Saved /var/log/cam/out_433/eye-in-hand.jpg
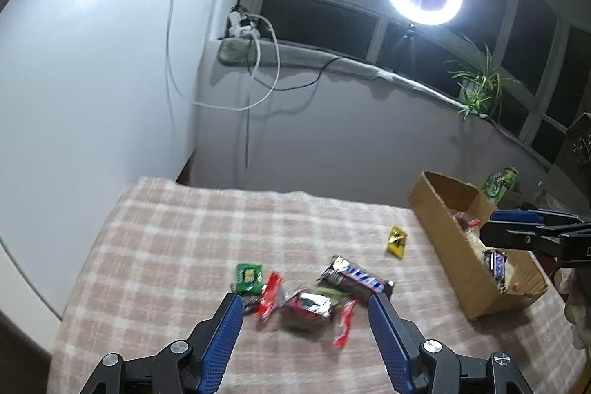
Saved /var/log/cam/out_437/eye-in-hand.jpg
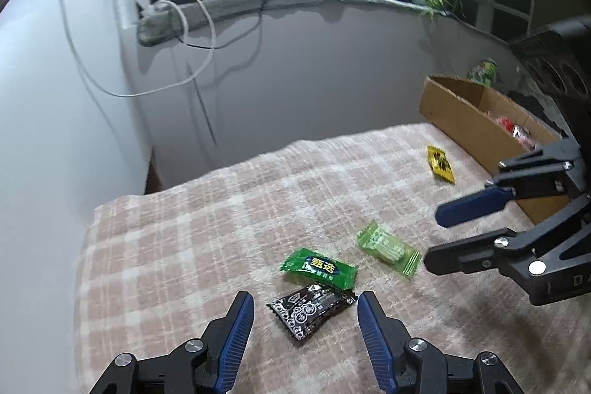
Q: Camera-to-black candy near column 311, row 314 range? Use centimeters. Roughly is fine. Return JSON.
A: {"answer_cm": 13}
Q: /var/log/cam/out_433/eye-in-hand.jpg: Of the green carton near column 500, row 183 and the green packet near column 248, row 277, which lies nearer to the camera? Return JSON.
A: {"answer": "green packet"}
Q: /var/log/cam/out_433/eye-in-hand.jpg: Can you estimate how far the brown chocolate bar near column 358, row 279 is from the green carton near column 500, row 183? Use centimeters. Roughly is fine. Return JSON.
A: {"answer_cm": 94}
